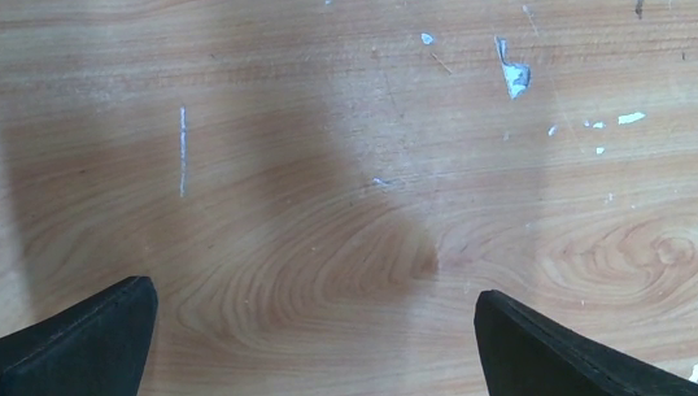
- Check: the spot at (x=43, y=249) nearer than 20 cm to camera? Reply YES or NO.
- YES
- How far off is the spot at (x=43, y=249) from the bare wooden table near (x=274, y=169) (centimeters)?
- 6.4 cm
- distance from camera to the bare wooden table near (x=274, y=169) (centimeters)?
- 15.1 cm
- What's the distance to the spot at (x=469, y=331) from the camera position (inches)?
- 7.0 in
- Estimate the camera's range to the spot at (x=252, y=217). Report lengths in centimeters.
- 15.3 cm
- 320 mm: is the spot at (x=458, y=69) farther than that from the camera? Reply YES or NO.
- NO
